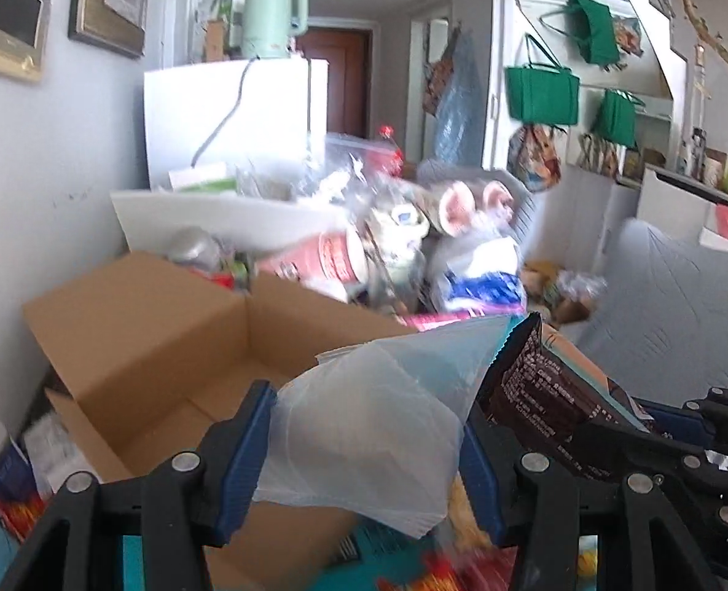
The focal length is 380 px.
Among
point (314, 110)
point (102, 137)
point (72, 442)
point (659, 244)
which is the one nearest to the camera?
point (72, 442)

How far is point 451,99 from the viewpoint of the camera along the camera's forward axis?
203.0cm

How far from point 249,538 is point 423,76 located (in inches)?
130.81

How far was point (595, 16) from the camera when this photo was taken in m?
1.439

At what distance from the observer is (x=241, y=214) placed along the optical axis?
0.541 metres

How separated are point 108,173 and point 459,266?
2.741 ft

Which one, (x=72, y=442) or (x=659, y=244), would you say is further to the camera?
(x=659, y=244)

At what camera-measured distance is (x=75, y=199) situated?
22.46 inches

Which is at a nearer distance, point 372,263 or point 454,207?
point 372,263

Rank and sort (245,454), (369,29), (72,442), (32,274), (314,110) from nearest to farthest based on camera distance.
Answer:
1. (245,454)
2. (72,442)
3. (32,274)
4. (314,110)
5. (369,29)

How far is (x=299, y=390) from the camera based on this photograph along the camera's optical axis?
102 mm

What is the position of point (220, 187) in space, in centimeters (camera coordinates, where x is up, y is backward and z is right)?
(20.6, -66.5, -27.3)

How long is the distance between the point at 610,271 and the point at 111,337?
796mm

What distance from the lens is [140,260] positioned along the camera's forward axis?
490 millimetres

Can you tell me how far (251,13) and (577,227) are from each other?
2.148m

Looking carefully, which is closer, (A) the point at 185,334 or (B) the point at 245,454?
(B) the point at 245,454

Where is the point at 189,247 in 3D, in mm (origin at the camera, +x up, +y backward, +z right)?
(74, -541, -272)

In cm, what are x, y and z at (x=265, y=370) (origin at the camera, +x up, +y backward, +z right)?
(-9.2, -44.7, -12.1)

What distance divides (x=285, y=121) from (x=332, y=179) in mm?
412

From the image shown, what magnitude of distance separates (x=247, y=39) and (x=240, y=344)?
87.8 centimetres

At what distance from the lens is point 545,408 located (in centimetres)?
13.0

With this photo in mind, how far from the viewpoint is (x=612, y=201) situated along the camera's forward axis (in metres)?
1.685

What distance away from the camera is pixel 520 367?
13.8 centimetres
